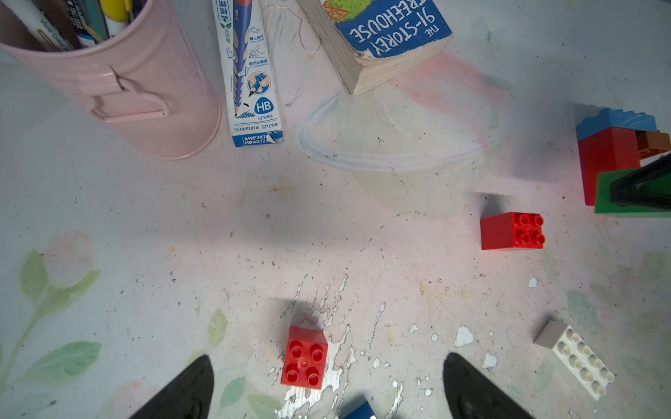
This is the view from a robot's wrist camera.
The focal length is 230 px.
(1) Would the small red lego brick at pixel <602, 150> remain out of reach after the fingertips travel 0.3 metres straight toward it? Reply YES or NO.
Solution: YES
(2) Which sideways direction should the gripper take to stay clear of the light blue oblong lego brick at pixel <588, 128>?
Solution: left
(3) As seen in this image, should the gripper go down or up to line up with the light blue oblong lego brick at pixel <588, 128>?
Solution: up
